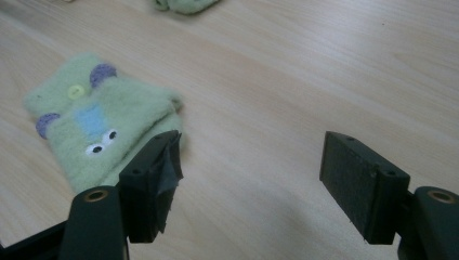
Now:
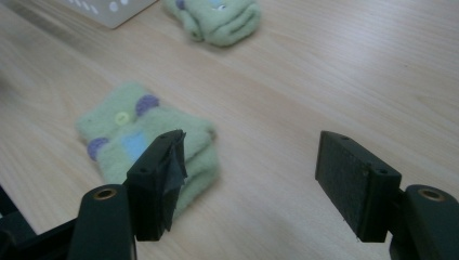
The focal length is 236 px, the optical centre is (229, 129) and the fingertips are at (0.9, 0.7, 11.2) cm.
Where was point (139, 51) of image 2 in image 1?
[98, 24]
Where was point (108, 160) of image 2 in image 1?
[59, 136]
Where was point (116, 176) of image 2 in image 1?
[67, 151]
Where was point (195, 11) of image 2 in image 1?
out of view
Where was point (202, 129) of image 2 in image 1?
[165, 97]
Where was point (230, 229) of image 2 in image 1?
[198, 202]
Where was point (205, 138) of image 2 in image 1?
[166, 105]
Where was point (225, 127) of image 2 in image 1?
[192, 95]
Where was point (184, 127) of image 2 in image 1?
[144, 96]
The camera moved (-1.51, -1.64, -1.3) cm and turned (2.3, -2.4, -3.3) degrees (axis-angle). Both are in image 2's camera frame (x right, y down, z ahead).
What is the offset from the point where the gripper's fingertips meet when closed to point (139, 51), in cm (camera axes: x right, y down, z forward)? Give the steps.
In image 1: (98, 24)
Lens distortion: small
Without the rotation = (98, 24) rotated by (-2.3, 2.4, 3.3) degrees = (118, 30)
Disparity in x = 118 - 139 = -21 px
Pixels from centre = 118 - 229 = -111 px
Depth = (focal length * move right - pixels from centre * move ahead) / disparity = (236 * (-1.51) - (-111) * (-1.3)) / (-21) = (-356.36 - 144.3) / (-21) = -500.66 / (-21) = 23.8 cm
Right of the camera = (x - centre x) * depth / focal length = (139 - 229) * 23.8 / 236 = -9.1 cm
Down from the camera = (y - centre y) * depth / focal length = (51 - 129) * 23.8 / 236 = -7.9 cm
From the fingertips = (right, down, depth) - fingertips = (-9.1, -7.9, 23.8) - (0.9, 0.7, 11.2) = (-10.0, -8.6, 12.6) cm
If I closed now, would that point be between the fingertips? no
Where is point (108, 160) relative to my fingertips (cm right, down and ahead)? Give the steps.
In image 1: (59, 136)
Lens distortion: small
Without the rotation = (59, 136) rotated by (-2.3, 2.4, 3.3) degrees = (73, 136)
Disparity in x = 73 - 108 = -35 px
Pixels from centre = 73 - 229 = -156 px
Depth = (focal length * move right - pixels from centre * move ahead) / disparity = (236 * (-1.51) - (-156) * (-1.3)) / (-35) = (-356.36 - 202.8) / (-35) = -559.16 / (-35) = 16.0 cm
Right of the camera = (x - centre x) * depth / focal length = (108 - 229) * 16.0 / 236 = -8.2 cm
Down from the camera = (y - centre y) * depth / focal length = (160 - 129) * 16.0 / 236 = 2.1 cm
From the fingertips = (right, down, depth) - fingertips = (-8.2, 2.1, 16.0) - (0.9, 0.7, 11.2) = (-9.1, 1.4, 4.8) cm
If I closed now, would that point be between the fingertips? no
